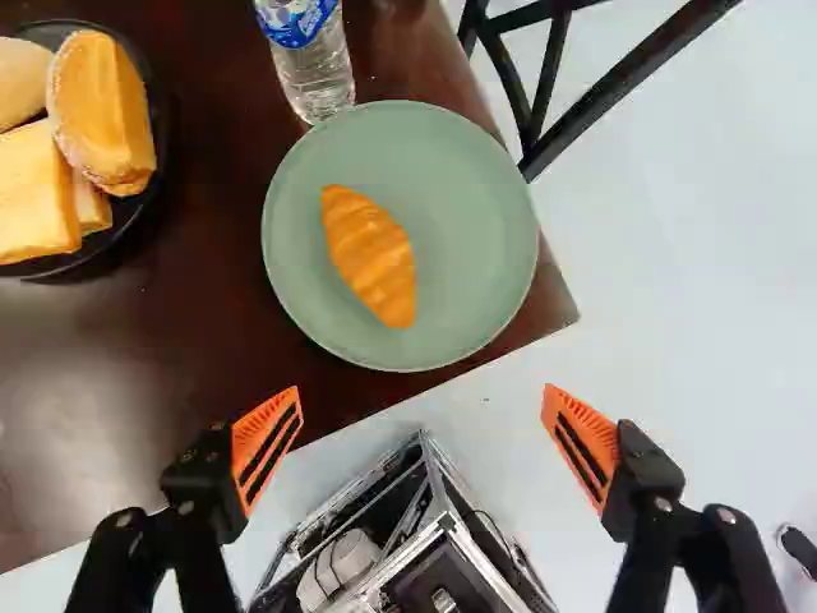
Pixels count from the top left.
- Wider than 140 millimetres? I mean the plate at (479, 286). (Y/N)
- Y
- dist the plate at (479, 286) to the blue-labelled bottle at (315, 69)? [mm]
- My estimate is 223 millimetres.
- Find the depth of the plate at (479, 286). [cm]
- Depth: 29.3 centimetres.
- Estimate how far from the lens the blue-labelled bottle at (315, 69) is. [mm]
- Estimated at 236 millimetres.
